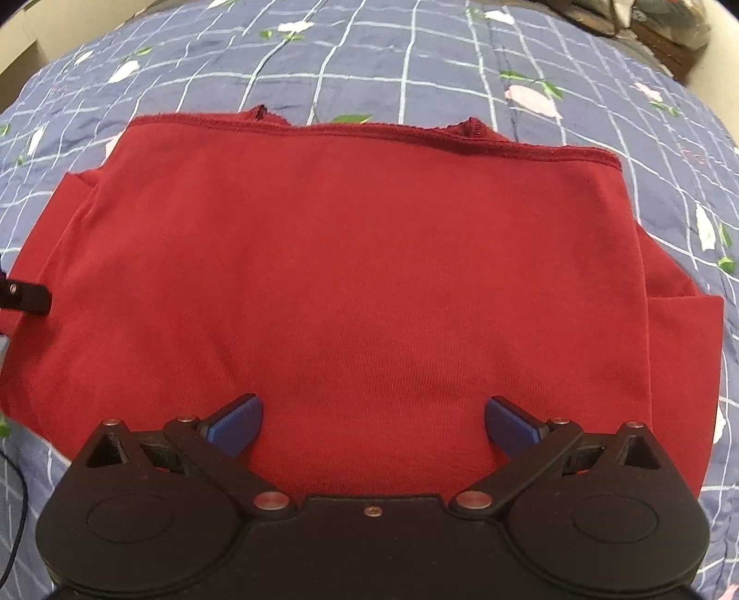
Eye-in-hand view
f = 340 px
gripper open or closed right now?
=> The gripper is open.
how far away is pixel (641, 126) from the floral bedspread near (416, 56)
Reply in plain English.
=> I'd say 249 millimeters.
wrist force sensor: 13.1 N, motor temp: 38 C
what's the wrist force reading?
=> The wrist force sensor reads 13.1 N.
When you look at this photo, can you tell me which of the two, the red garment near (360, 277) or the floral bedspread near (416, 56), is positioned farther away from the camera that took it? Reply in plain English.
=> The floral bedspread sits farther back.
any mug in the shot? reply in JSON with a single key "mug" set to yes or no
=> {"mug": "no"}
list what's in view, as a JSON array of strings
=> ["red garment", "blue floral sheet with white lines", "black gripper with blue pads"]
